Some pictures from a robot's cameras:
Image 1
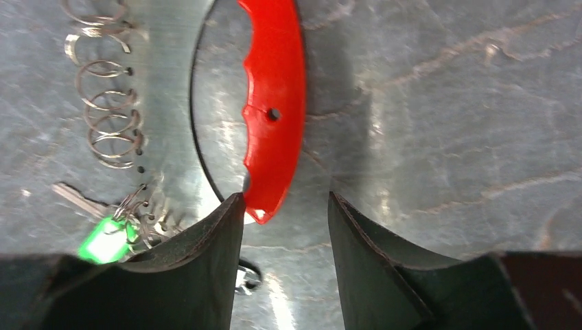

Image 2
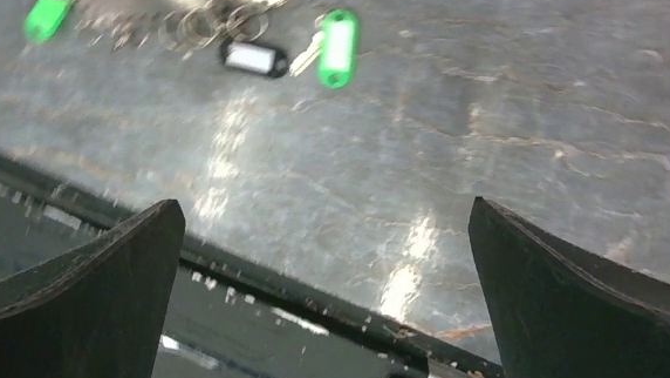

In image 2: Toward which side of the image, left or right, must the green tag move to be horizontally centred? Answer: Right.
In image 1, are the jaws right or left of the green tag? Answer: Right.
